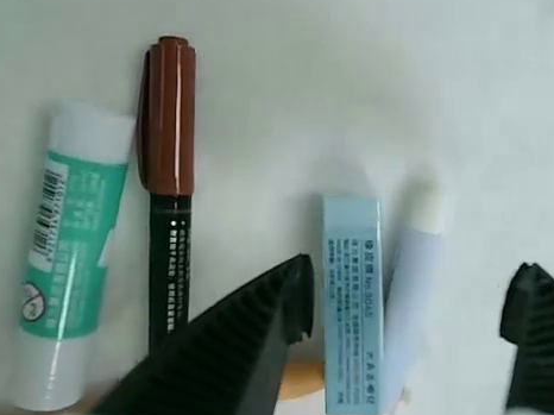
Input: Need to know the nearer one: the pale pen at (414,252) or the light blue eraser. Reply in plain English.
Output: Should be the light blue eraser.
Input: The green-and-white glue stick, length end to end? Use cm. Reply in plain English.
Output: Maybe 8.4 cm.
